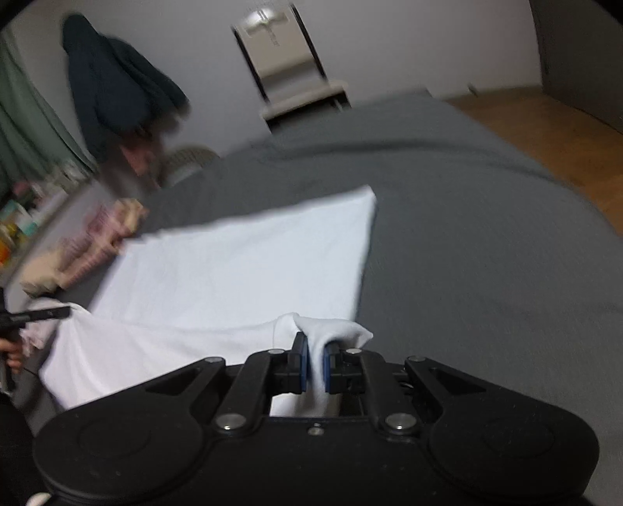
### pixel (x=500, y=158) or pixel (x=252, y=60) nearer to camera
pixel (x=500, y=158)

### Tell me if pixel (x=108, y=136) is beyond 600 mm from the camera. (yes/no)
yes

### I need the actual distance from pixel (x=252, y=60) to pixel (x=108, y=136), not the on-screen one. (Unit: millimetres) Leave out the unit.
871

